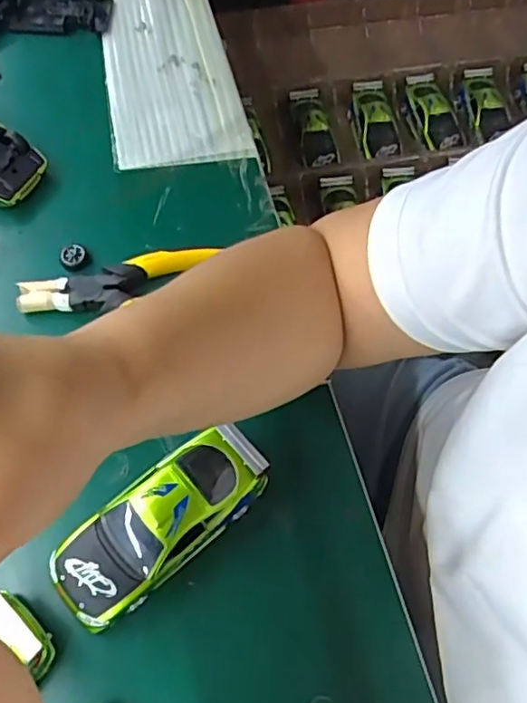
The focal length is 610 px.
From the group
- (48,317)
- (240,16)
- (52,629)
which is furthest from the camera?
(240,16)

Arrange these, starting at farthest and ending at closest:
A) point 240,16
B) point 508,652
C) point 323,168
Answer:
point 240,16 > point 323,168 > point 508,652

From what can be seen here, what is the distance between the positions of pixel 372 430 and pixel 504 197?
305 millimetres

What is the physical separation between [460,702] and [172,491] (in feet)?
0.59

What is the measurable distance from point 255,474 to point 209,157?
0.871 feet

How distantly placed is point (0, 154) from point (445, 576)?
16.14 inches

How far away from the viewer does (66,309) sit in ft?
1.34

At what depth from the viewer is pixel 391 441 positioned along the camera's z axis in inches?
21.01

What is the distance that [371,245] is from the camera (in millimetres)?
310

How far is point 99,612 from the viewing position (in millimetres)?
318

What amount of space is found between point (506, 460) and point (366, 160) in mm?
518

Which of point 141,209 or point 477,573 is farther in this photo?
point 141,209

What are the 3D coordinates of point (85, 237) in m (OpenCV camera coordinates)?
(-0.131, -0.083, 0.443)

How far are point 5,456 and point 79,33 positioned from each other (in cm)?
49.0

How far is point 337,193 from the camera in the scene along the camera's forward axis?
0.73 m

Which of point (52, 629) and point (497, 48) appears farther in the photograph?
point (497, 48)

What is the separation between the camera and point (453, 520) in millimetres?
323

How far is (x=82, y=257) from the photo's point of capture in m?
0.43

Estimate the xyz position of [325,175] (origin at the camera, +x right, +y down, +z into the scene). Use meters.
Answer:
(0.074, -0.211, 0.732)

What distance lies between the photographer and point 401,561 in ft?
1.57

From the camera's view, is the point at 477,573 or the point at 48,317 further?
the point at 48,317

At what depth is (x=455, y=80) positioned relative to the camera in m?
0.80

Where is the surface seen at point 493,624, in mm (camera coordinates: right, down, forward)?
(112, 132, 295)
